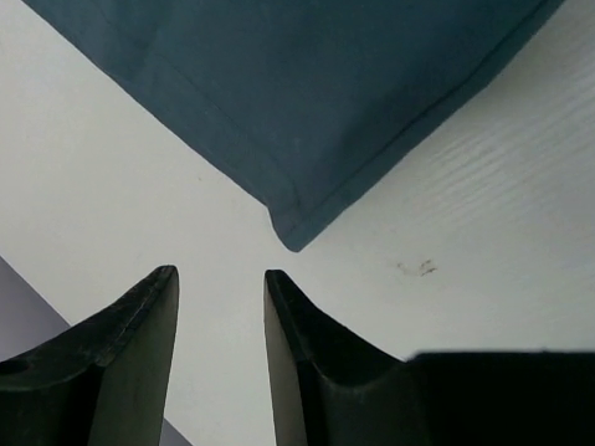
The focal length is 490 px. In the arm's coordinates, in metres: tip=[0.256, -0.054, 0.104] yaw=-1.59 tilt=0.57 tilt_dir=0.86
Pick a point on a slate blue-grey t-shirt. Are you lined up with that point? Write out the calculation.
Slate blue-grey t-shirt: pixel (302, 46)
Where the gripper would land: (314, 171)
Error right in the picture ≈ -0.008 m
Error up in the picture ≈ 0.053 m
Picture right, in the arm's axes = (cos(yaw), sin(yaw)) = (cos(-1.59), sin(-1.59)) = (-0.019, -1.000)
Picture up, in the arm's axes = (-sin(yaw), cos(yaw)) = (1.000, -0.019)
Move = error right × picture right + error up × picture up = -0.008 × (-0.019, -1.000) + 0.053 × (1.000, -0.019) = (0.053, 0.007) m
New position = tip + move = (0.256, -0.054) + (0.053, 0.007) = (0.309, -0.047) m
Length of the move = √(0.053² + 0.007²) = 0.053 m
Lined up (within 0.02 m)? 0.053 ≥ 0.02, so no
